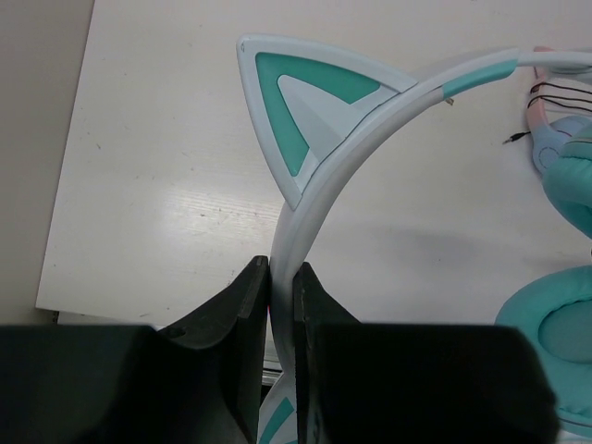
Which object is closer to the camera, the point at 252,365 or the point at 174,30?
the point at 252,365

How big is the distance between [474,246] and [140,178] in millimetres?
491

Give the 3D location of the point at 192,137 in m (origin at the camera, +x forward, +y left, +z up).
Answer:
(0.530, 0.151, 0.129)

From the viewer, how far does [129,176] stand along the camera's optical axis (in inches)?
20.62

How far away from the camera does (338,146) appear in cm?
12.1

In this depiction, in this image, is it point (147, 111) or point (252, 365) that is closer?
point (252, 365)

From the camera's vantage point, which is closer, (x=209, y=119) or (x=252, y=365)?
(x=252, y=365)

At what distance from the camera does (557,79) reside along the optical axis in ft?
1.765

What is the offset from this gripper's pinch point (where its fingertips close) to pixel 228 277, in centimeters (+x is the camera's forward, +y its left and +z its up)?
(36.4, 8.8, -5.7)

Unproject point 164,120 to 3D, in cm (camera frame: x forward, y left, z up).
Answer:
(53.2, 19.4, 15.4)

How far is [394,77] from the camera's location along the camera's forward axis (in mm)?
116

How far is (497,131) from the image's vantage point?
0.535 meters

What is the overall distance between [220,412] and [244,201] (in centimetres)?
46.7

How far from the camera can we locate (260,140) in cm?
11.9

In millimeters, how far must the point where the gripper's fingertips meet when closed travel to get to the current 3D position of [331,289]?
376

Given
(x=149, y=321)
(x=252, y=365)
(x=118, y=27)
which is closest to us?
(x=252, y=365)

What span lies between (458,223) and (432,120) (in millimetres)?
156

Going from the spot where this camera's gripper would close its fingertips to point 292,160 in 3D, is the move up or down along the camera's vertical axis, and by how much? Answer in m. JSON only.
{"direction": "up", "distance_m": 0.038}

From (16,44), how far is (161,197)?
0.799ft

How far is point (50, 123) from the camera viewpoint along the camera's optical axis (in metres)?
0.502

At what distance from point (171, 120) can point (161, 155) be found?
54 millimetres

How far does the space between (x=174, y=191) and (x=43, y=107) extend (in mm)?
203

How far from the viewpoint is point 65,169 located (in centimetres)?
52.4

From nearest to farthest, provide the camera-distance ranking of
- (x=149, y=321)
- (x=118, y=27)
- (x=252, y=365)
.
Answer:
(x=252, y=365) < (x=149, y=321) < (x=118, y=27)

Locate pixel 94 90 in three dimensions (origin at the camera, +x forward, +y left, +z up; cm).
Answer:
(53.5, 29.9, 20.1)

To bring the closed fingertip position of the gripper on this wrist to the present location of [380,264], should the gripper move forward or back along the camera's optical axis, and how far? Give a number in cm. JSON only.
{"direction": "forward", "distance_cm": 36.8}

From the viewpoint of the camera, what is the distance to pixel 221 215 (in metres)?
0.520
